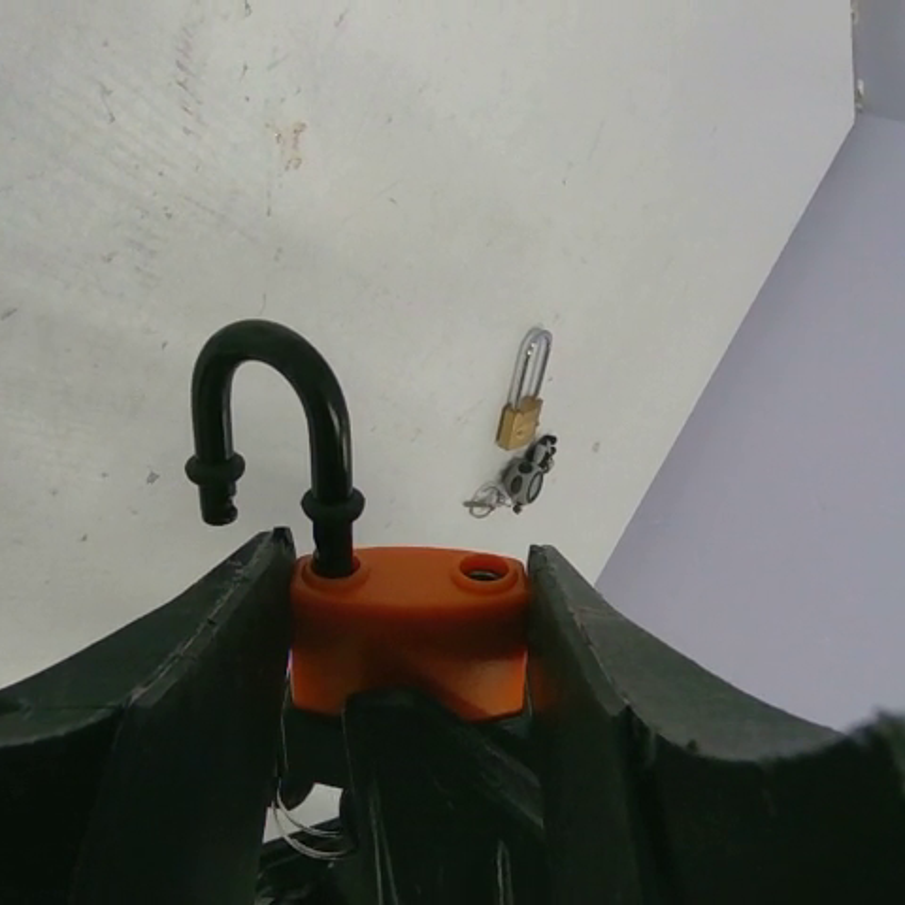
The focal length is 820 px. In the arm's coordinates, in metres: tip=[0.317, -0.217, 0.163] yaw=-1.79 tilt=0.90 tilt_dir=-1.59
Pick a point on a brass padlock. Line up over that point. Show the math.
Brass padlock: at (521, 413)
Going straight down, the gripper lands at: (408, 555)
Error right in the picture ≈ 0.250 m
Error up in the picture ≈ -0.188 m (measured in the arm's xy plane; from this camera angle, the point appears above the landing spot)
Picture right, in the arm's axes = (cos(yaw), sin(yaw)) = (cos(-1.79), sin(-1.79)) = (-0.217, -0.976)
Picture up, in the arm's axes = (-sin(yaw), cos(yaw)) = (0.976, -0.217)
Move = error right × picture right + error up × picture up = 0.250 × (-0.217, -0.976) + (-0.188) × (0.976, -0.217) = (-0.238, -0.203) m
Target = tip + move = (0.317, -0.217) + (-0.238, -0.203) = (0.079, -0.420) m
Length of the move = √((-0.238)² + (-0.203)²) = 0.313 m
Already lined up (within 0.02 m)? 0.313 ≥ 0.02, so no
